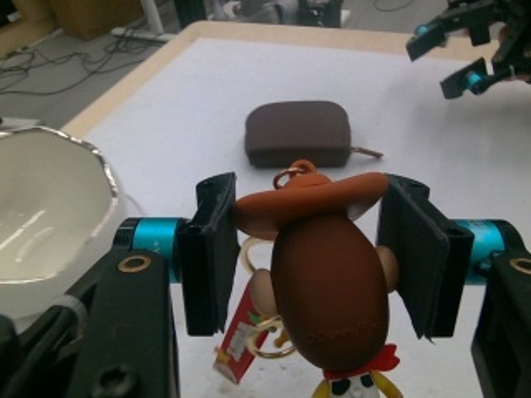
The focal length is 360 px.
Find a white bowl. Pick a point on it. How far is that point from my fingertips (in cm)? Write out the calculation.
Where the fingertips would meet: pixel (308, 222), depth ≈ 11.4 cm
White bowl: pixel (27, 209), depth ≈ 29.1 cm
Ahead = object depth - fingertip depth = 29.1 - 11.4 = 17.7 cm
Right of the fingertips ≈ -21.3 cm
Down from the fingertips ≈ 0.1 cm
Straight-line distance = sqrt(ahead^2 + right^2 + down^2) = sqrt(17.7^2 + (-21.3)^2 + 0.1^2) = 27.7 cm
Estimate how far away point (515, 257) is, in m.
0.071
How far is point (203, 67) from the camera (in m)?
0.531
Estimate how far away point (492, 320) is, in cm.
7.1
